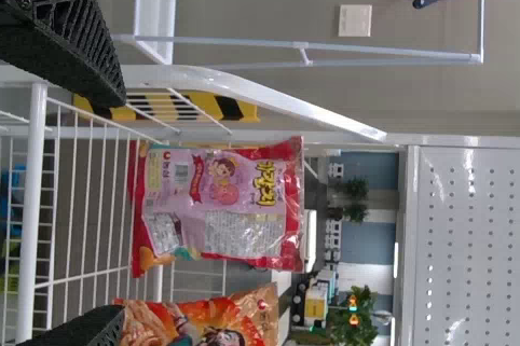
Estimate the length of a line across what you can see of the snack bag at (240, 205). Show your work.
Actual span ≈ 20.7 cm
Endpoints: (135, 210), (302, 203)
Apparent span = √((302 − 135)² + (210 − 203)²) = 167 px
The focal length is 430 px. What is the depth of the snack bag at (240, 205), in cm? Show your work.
Depth = focal length × actual span / apparent span = 430 × 20.7 / 167 = 53.3 cm
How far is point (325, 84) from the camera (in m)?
1.598
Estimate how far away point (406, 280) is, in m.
0.553
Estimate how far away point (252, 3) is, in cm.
165.5
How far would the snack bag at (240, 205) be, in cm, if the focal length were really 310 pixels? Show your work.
Depth = focal length × actual span / apparent span = 310 × 20.7 / 167 = 38.4 cm
